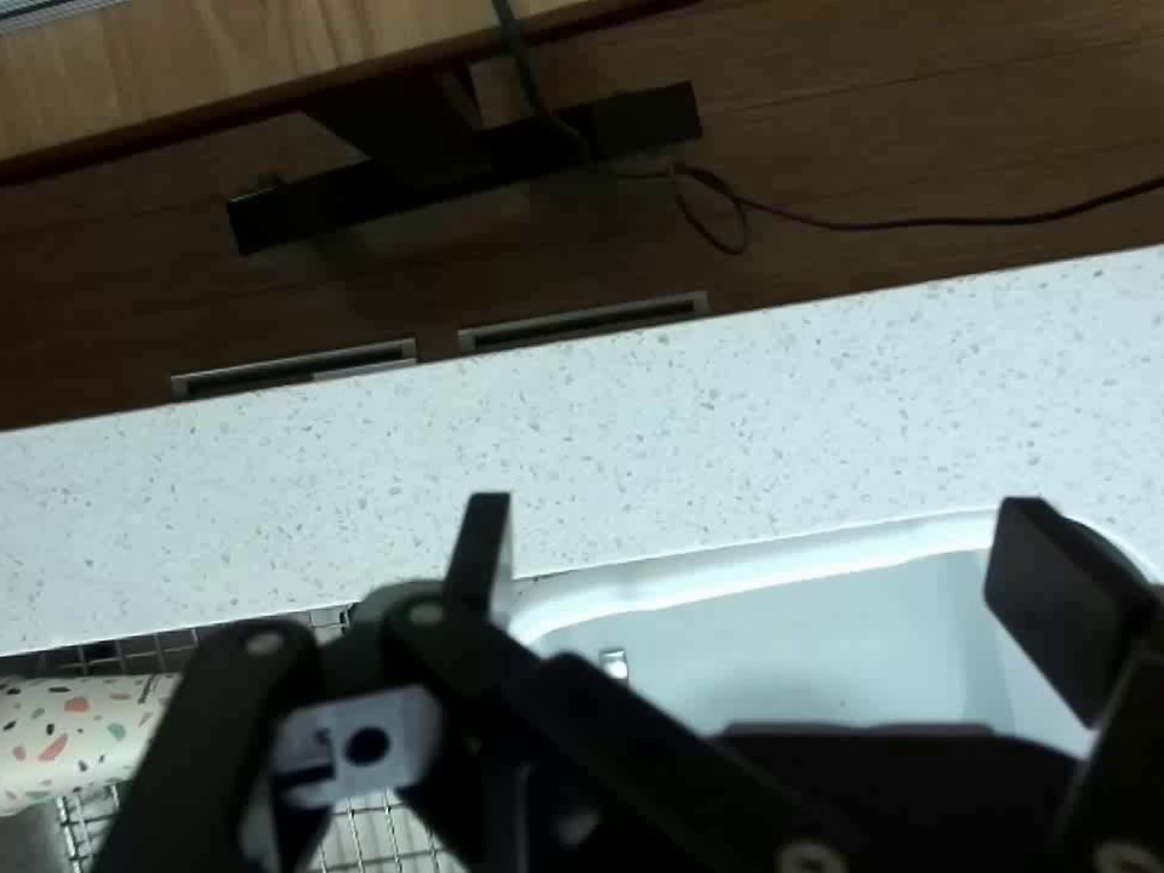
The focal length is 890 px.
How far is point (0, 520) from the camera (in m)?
0.392
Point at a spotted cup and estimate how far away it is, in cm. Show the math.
Position in the image: (57, 740)
Edges: (65, 677), (67, 795)
Size in pixels = √((67 - 65)² + (795 - 677)²) = 118 px
Actual size ≈ 7.3 cm
Distance from the camera = focal length × actual size / size in pixels = 890 × 7.3 / 118 = 55.1 cm
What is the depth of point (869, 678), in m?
0.587
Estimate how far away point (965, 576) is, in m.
0.565
